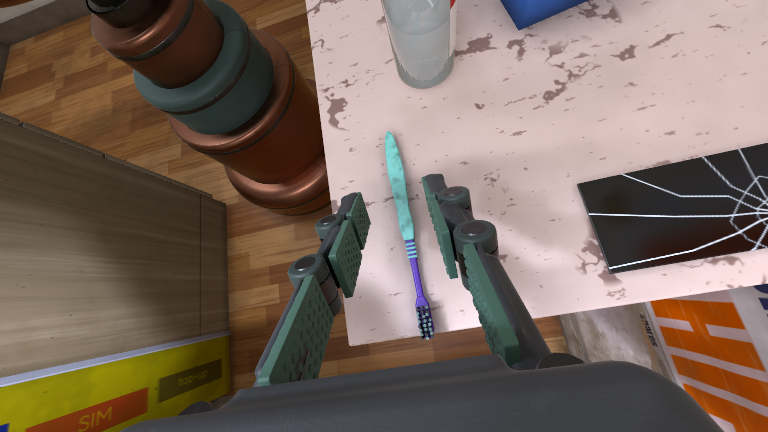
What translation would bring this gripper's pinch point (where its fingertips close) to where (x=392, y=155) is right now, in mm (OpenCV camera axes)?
(1, -53, 84)

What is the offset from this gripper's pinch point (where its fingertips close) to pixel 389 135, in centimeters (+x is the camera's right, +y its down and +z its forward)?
(-0.1, -7.2, 8.9)

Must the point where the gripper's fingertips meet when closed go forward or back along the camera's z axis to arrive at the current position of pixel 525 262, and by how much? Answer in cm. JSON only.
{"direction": "forward", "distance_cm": 4.9}

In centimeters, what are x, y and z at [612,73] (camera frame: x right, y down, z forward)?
(19.0, -11.8, 23.9)

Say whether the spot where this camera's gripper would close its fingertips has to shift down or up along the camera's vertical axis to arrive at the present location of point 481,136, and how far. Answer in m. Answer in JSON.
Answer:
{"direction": "up", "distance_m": 0.068}

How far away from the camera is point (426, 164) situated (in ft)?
0.834

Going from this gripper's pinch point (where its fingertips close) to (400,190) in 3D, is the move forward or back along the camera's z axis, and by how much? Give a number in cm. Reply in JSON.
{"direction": "forward", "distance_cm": 7.5}

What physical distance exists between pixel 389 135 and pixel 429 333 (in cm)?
16.9

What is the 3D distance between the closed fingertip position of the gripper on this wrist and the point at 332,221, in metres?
0.038

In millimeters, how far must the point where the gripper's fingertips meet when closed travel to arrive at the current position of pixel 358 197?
27

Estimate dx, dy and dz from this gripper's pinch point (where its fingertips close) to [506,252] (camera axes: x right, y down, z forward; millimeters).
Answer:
(89, 29, 54)

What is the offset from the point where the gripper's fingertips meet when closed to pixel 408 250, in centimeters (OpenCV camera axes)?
(1.3, 2.9, 6.4)

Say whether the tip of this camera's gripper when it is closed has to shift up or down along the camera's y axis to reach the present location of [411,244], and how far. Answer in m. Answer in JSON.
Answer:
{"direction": "down", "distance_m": 0.024}

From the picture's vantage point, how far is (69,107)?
1.612 metres

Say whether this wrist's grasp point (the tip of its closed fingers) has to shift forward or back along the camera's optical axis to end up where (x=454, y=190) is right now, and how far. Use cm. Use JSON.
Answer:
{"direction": "back", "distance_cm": 2.5}

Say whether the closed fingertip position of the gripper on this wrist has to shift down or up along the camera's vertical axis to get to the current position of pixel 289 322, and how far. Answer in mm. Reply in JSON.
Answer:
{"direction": "down", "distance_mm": 34}

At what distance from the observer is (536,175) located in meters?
0.233

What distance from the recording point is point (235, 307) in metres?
1.127
